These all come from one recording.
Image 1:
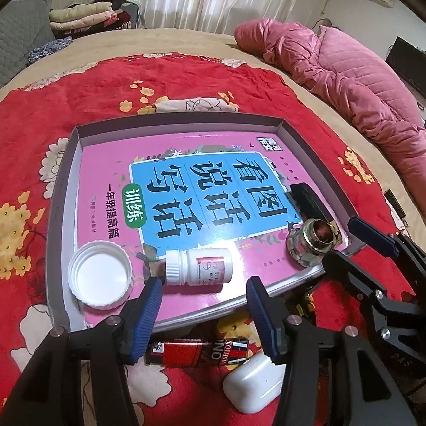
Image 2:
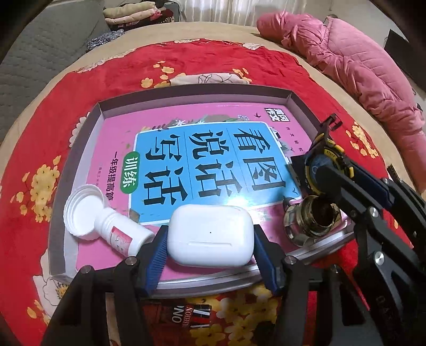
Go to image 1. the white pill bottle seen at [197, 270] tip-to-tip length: 5 centimeters.
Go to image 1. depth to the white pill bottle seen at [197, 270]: 13 centimeters.
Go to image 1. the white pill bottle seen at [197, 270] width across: 3 centimeters.
